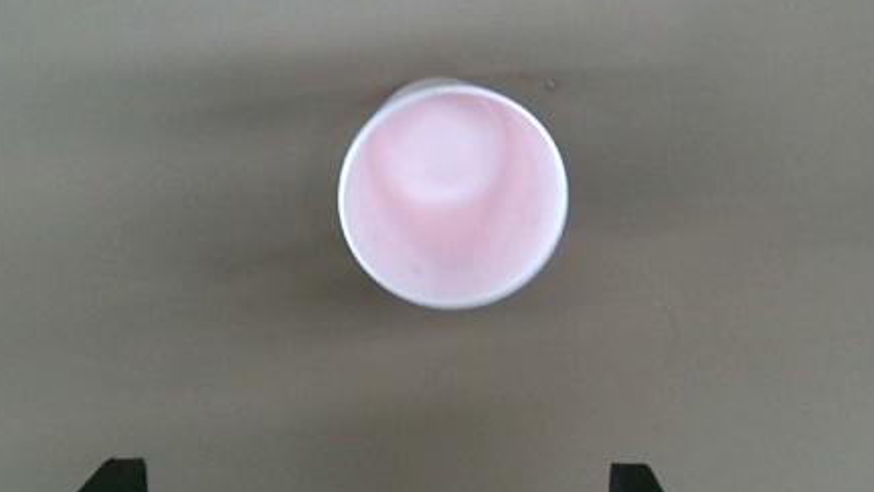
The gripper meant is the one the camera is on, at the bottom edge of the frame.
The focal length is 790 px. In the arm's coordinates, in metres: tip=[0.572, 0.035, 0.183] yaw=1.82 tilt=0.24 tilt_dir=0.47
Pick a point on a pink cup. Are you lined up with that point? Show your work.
Pink cup: at (450, 195)
Going straight down, the gripper lands at: (382, 263)
Gap right in the picture: about 0.028 m
Gap up in the picture: about 0.001 m
Picture right, in the arm's axes = (cos(yaw), sin(yaw)) = (cos(1.82), sin(1.82)) = (-0.247, 0.969)
Picture up, in the arm's axes = (-sin(yaw), cos(yaw)) = (-0.969, -0.247)
Move = gap right * picture right + gap up * picture up = 0.028 * (-0.247, 0.969) + 0.001 * (-0.969, -0.247) = (-0.008, 0.027) m
New position = tip + move = (0.572, 0.035) + (-0.008, 0.027) = (0.564, 0.062) m
Length of the move = sqrt((-0.008)^2 + 0.027^2) = 0.028 m
Lined up (within 0.02 m)? 0.028 >= 0.02, so no
